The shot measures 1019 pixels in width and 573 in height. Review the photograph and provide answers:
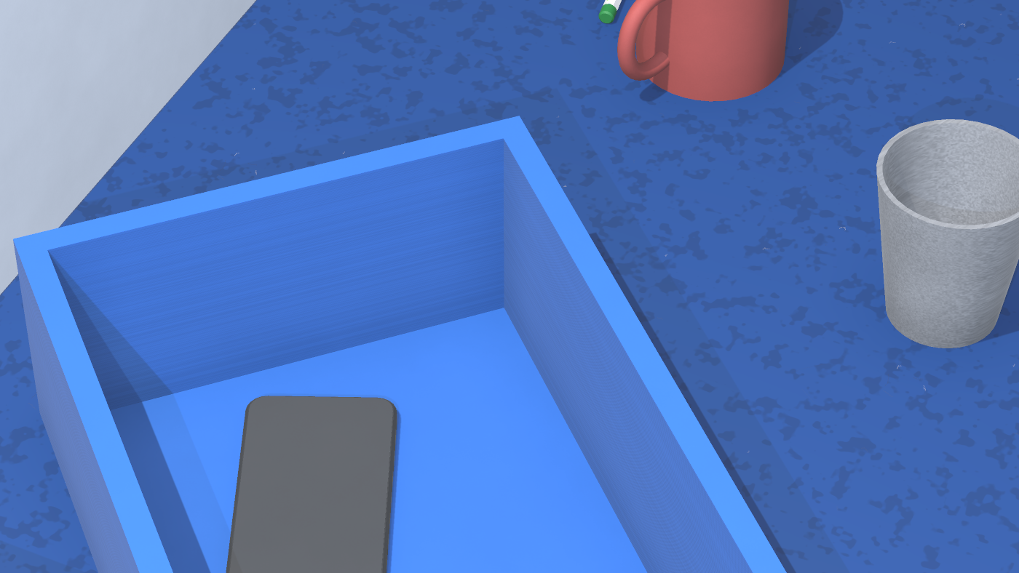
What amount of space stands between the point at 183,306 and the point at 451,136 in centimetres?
15.8

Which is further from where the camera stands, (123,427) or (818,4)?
(818,4)

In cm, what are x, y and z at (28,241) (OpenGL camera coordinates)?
(-23.1, 2.2, -145.3)

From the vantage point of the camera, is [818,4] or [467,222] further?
[818,4]

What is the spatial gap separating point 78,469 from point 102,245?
0.111m

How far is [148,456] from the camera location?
151.1cm

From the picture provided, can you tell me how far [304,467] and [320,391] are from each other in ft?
0.201

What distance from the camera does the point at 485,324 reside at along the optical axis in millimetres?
1579

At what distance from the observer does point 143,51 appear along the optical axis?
6.045 feet

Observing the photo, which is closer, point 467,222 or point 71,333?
point 71,333

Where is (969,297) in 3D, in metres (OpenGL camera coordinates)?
(0.234, -0.005, -1.538)

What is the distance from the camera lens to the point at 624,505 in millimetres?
1463

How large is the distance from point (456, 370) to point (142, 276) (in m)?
0.175

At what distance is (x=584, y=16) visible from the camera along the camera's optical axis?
177.1 cm

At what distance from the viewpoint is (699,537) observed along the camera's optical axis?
53.57 inches

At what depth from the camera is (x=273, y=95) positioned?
171.9cm

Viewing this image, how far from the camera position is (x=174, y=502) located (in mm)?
1488
